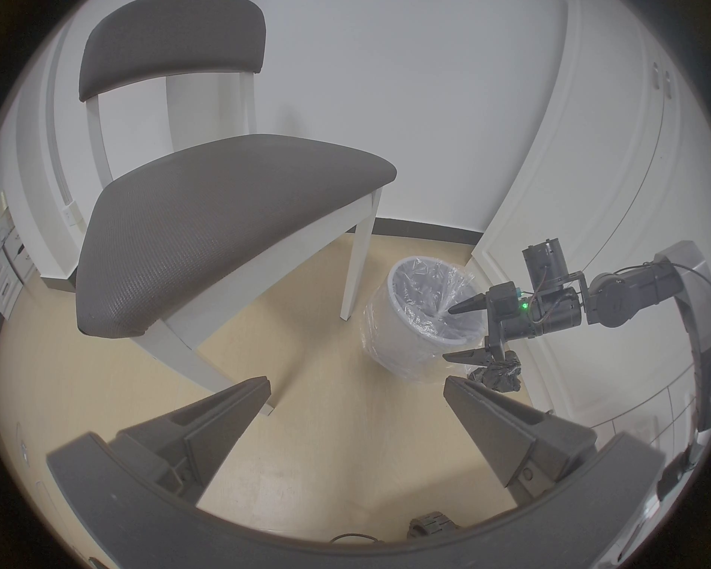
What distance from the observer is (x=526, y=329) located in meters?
0.222

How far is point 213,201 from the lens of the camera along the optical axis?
11.5 cm

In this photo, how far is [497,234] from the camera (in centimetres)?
64.5

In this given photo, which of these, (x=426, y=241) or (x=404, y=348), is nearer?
(x=404, y=348)

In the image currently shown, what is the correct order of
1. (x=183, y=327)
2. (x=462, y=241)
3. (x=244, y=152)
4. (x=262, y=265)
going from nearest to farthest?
(x=183, y=327), (x=262, y=265), (x=244, y=152), (x=462, y=241)

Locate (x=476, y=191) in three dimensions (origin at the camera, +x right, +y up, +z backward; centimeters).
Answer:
(57.9, 44.4, -77.7)

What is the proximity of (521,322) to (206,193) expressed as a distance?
15.70 inches

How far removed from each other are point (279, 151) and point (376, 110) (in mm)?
528

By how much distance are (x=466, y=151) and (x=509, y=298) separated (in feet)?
2.421

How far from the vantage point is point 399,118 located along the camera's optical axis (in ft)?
1.772

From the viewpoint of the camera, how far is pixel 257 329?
506mm

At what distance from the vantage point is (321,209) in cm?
15.7

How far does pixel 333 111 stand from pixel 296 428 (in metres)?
0.912

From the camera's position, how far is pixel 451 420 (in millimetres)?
416

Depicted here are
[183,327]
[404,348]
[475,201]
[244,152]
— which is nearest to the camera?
[183,327]

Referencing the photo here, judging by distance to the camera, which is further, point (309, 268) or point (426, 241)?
point (426, 241)

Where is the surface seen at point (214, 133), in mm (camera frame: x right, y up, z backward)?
(-462, 493, -440)

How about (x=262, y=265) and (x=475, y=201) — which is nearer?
(x=262, y=265)

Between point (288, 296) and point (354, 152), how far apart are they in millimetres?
465

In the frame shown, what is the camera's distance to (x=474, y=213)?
2.857 feet

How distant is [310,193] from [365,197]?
0.147 meters

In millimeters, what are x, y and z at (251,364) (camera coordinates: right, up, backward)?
(-269, -205, -441)

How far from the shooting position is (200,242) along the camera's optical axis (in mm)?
89
